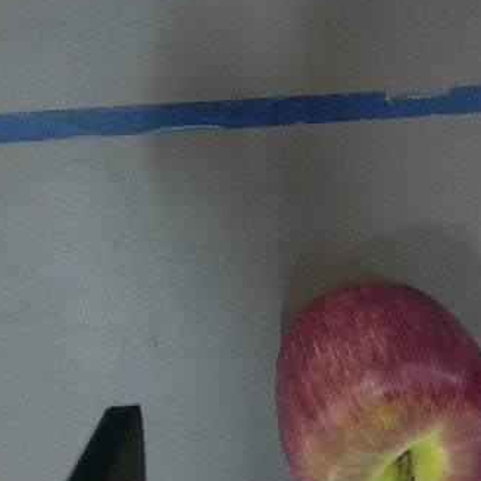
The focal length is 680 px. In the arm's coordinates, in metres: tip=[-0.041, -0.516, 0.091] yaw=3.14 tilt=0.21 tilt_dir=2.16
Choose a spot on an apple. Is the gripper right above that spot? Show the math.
Apple: pixel (396, 412)
Going straight down, the gripper lands at: (297, 255)
Error right in the picture: about 0.020 m
Error up in the picture: about -0.024 m
Picture right, in the arm's axes = (cos(yaw), sin(yaw)) = (cos(3.14), sin(3.14)) = (-1.000, 0.002)
Picture up, in the arm's axes = (-sin(yaw), cos(yaw)) = (-0.002, -1.000)
Move = error right * picture right + error up * picture up = 0.020 * (-1.000, 0.002) + (-0.024) * (-0.002, -1.000) = (-0.020, 0.024) m
Target = tip + move = (-0.041, -0.516) + (-0.020, 0.024) = (-0.061, -0.492) m
Distance to move = sqrt((-0.020)^2 + 0.024^2) = 0.031 m
Lined up (within 0.02 m)? 0.031 >= 0.02, so no
